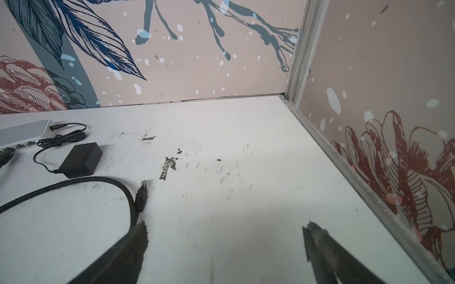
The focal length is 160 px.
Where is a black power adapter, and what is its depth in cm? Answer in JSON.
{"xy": [79, 164], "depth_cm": 24.3}
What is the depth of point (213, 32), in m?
0.400
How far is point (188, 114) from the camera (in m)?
0.394
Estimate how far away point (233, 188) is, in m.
0.242
